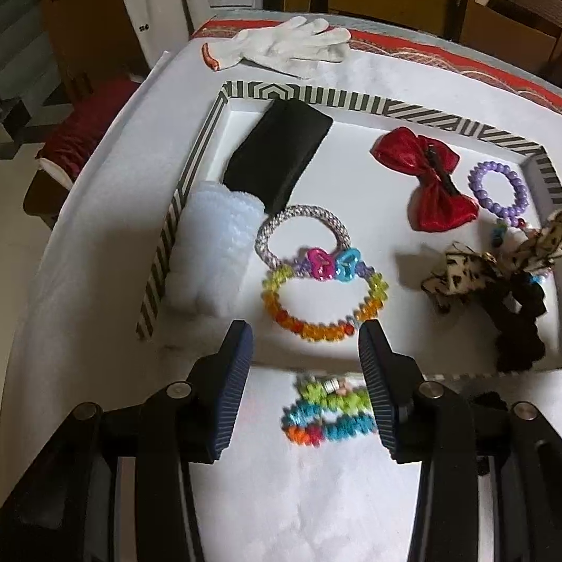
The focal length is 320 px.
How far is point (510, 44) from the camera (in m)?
0.659
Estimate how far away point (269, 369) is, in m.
0.184
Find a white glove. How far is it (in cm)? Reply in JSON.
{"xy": [284, 47], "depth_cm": 34.4}
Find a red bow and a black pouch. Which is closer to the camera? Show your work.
Red bow: pixel (428, 159), depth ≈ 25.9 cm
Black pouch: pixel (267, 166), depth ≈ 22.4 cm
Compare the depths: 22.4 < 25.9
Closer to the camera: black pouch
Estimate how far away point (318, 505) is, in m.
0.148
